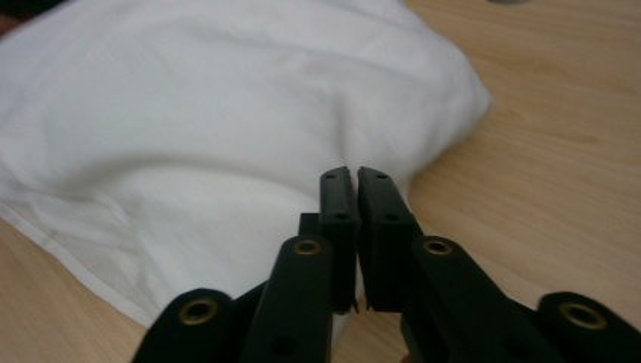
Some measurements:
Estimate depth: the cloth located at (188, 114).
165 mm

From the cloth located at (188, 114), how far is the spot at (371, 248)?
126 mm

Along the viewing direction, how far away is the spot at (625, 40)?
263 mm

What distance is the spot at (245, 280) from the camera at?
140 mm

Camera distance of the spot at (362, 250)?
87 mm

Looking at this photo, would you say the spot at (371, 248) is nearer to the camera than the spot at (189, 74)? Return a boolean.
true

